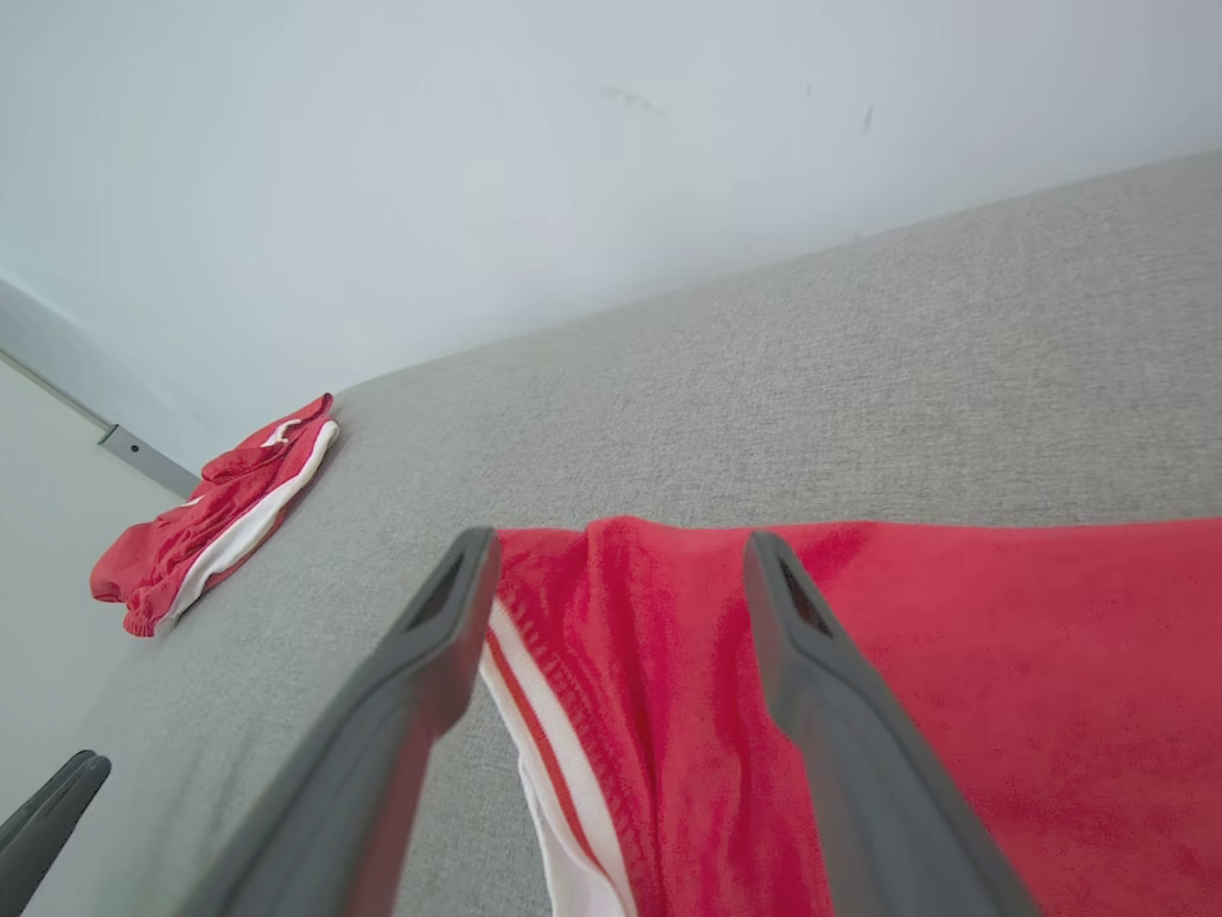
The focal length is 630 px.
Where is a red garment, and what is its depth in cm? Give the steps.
Location: (178, 552)
Opposite edges: (123, 601), (327, 417)
Size in the image = √((327 - 123)² + (601 - 417)²) = 275 px
Actual size ≈ 20.0 cm
Distance from the camera = focal length × actual size / size in the image = 630 × 20.0 / 275 = 45.8 cm
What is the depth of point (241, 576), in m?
0.443
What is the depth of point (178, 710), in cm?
37.9
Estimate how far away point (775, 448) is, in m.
0.266
